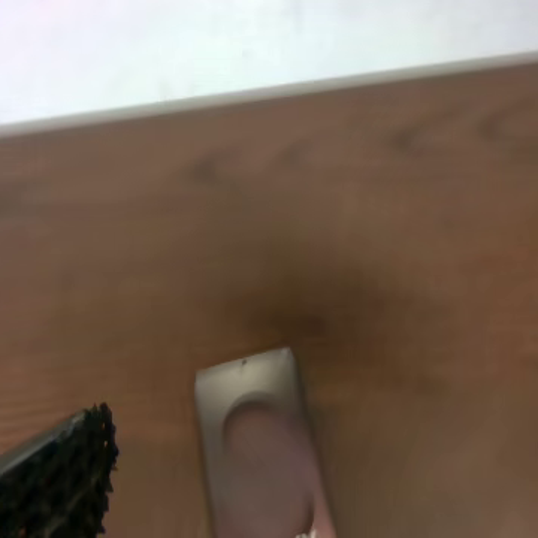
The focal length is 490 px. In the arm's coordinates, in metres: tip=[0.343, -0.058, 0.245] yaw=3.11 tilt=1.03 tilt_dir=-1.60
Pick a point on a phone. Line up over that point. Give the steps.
Phone: at (260, 456)
Going straight down, the gripper lands at: (344, 536)
Gap right in the picture: about -0.058 m
Gap up in the picture: about 0.048 m
Picture right, in the arm's axes = (cos(yaw), sin(yaw)) = (cos(3.11), sin(3.11)) = (-1.000, 0.032)
Picture up, in the arm's axes = (-sin(yaw), cos(yaw)) = (-0.032, -1.000)
Move = gap right * picture right + gap up * picture up = -0.058 * (-1.000, 0.032) + 0.048 * (-0.032, -1.000) = (0.056, -0.050) m
Target = tip + move = (0.343, -0.058) + (0.056, -0.050) = (0.399, -0.108) m
Distance to move = sqrt(0.056^2 + (-0.050)^2) = 0.075 m
Lined up to begin with (within 0.02 m)? 0.075 >= 0.02, so no
